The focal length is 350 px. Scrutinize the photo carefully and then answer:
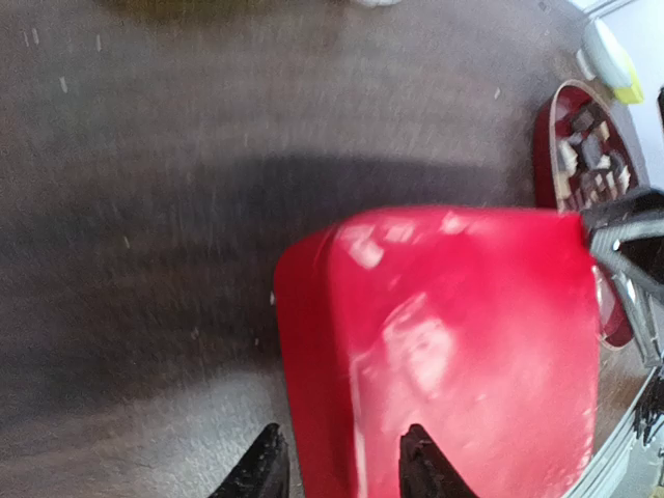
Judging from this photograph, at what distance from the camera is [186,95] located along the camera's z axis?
0.149 meters

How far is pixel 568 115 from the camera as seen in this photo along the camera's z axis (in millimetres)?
313

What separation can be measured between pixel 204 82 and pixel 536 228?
181mm

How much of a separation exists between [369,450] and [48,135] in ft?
0.625

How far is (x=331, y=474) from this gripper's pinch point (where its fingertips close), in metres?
0.037

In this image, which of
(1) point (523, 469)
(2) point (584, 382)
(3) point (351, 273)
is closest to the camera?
(3) point (351, 273)

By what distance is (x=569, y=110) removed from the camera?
31.6 cm

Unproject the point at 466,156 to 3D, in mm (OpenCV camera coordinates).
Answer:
(89, -73, 228)

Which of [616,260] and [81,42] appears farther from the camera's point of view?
[616,260]

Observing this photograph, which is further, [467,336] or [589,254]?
[589,254]

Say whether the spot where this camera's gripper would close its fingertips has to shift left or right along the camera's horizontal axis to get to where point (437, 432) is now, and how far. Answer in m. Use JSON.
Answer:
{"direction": "right", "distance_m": 0.035}

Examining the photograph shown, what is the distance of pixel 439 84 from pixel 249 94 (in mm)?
140

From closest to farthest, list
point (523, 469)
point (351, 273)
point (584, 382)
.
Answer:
point (351, 273), point (523, 469), point (584, 382)

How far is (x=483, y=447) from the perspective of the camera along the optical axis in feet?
0.417

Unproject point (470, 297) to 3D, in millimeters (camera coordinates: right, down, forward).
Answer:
(50, 14, 127)

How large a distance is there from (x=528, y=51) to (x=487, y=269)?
32.9 centimetres

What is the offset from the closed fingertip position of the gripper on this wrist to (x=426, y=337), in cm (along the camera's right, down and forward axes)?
(2.9, -2.6, 2.4)

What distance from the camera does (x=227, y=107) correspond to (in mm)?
158

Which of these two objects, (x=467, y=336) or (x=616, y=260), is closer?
(x=467, y=336)

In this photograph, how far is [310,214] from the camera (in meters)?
0.172

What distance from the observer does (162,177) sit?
142mm

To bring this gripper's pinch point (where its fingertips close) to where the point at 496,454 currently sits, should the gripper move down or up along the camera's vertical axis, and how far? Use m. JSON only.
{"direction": "down", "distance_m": 0.035}

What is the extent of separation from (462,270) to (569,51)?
0.485 metres

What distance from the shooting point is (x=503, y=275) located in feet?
0.452

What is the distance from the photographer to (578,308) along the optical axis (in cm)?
16.7

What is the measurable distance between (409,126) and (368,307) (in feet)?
0.475

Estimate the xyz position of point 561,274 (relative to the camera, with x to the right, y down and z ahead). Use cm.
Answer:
(11.8, 0.8, 16.1)
